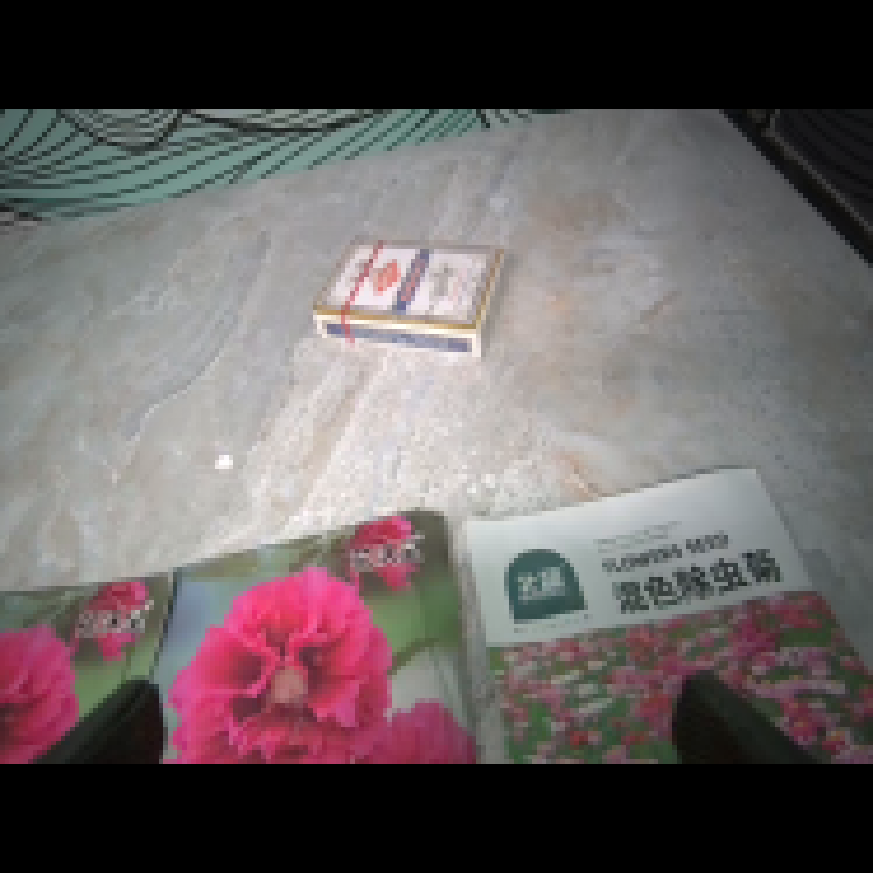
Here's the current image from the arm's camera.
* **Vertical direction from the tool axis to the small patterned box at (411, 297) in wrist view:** up
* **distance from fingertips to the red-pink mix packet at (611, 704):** 10 centimetres
